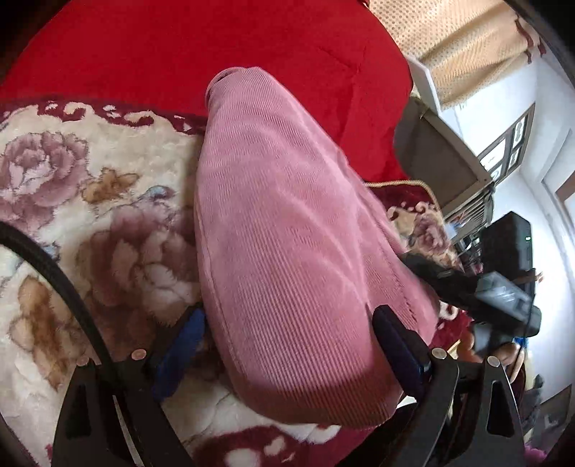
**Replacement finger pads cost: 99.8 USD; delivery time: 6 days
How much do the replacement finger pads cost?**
The replacement finger pads cost 99.8 USD.

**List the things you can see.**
Pink ribbed fabric, floral cloth, red surface, black gripper fingers, dark equipment, scalloped cloth edge

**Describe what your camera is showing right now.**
A bundle of pink ribbed fabric is in front of the gripper, over a floral-patterned cloth in cream, red and brown. Behind it is a plain red surface, and the right side shows a tilted, curved view of the room with a scalloped cloth edge and a dark piece of equipment.

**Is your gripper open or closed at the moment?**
It is partly open, with its two dark fingers apart and the fabric between them.

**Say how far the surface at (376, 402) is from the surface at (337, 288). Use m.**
0.06 meters.

